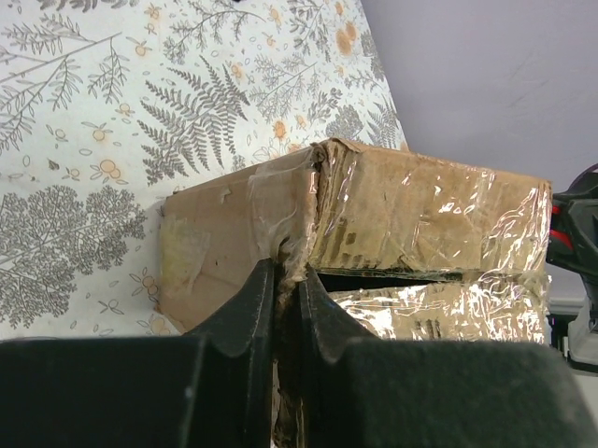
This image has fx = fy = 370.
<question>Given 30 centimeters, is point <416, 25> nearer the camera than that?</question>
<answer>No.</answer>
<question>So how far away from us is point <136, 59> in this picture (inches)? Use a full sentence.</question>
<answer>The estimated depth of point <136, 59> from the camera is 12.0 inches.</answer>
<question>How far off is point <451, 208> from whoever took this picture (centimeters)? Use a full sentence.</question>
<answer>The distance between the lens and point <451, 208> is 16.3 centimeters.</answer>
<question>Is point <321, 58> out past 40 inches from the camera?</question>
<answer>No.</answer>
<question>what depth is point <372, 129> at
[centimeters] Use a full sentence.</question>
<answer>Relative to the camera, point <372, 129> sits at a depth of 60.7 centimeters.</answer>
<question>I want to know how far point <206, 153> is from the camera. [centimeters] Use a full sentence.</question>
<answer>The camera sees point <206, 153> at a depth of 35.0 centimeters.</answer>
